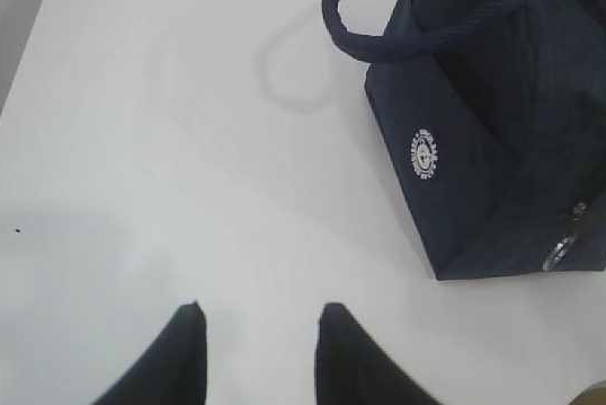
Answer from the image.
Relative to the jaws, the side-to-side position of the bag at (488, 125) is 122 millimetres right.
Looking through the wrist camera, the vertical separation between the gripper's forward line and the bag at (488, 125) is 5 millimetres up.
The distance from the camera to the bag at (488, 125) comes out to 296 millimetres.
